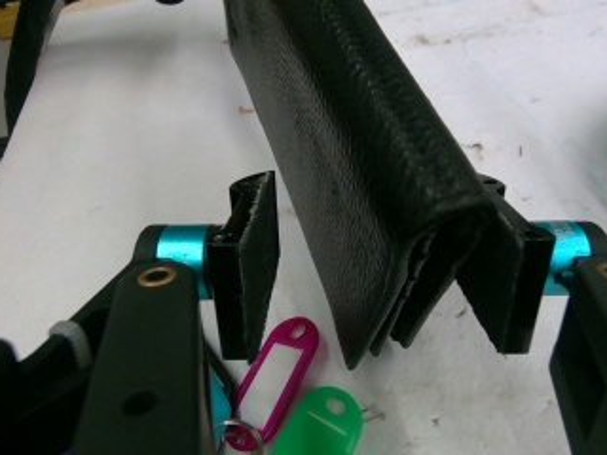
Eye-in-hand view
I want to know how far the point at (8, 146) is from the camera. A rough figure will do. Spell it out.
twenty-six centimetres
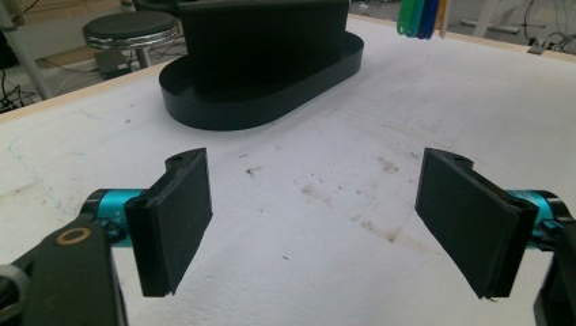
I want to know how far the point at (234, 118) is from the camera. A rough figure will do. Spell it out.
twenty-eight centimetres
